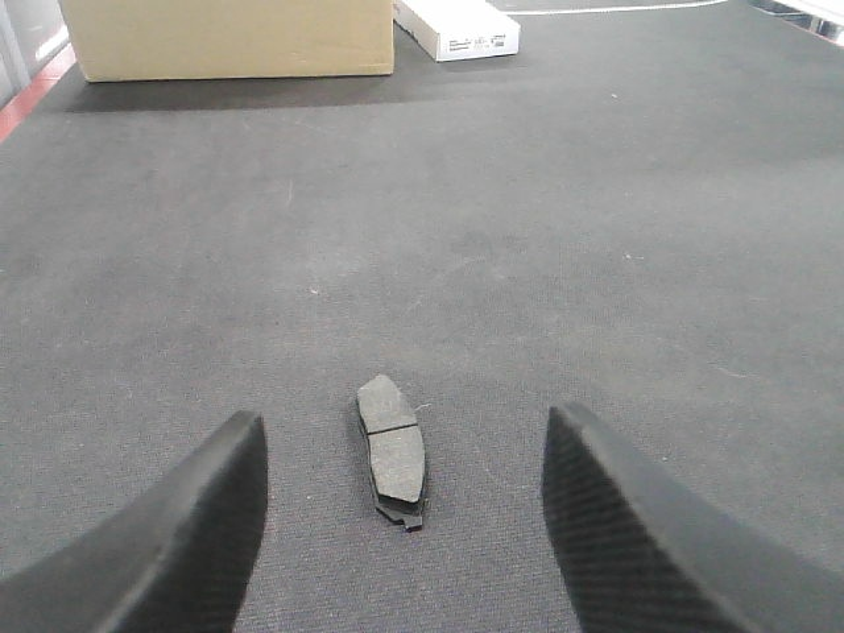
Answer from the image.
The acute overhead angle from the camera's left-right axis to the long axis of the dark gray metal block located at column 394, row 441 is 78 deg.
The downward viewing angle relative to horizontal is 38 deg.
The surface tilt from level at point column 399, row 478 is 1 deg.
